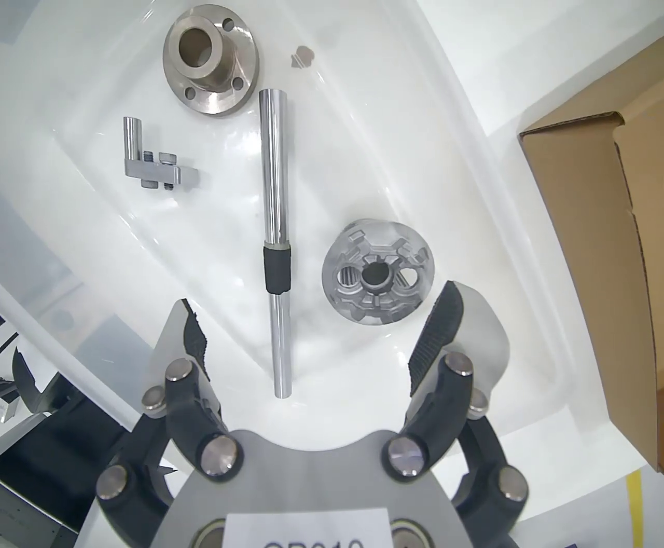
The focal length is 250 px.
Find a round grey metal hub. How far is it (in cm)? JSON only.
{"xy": [210, 54], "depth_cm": 14.6}
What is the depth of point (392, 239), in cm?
14.8
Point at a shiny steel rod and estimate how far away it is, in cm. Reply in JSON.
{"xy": [271, 99], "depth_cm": 15.2}
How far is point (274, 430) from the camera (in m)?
0.257
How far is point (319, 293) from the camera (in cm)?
21.2
